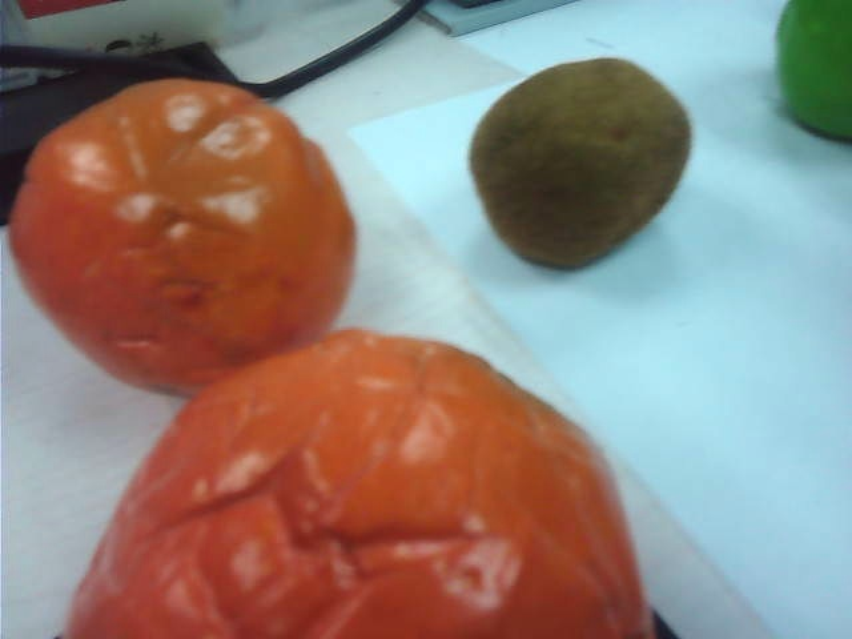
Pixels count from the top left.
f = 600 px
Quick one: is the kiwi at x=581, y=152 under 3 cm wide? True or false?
false
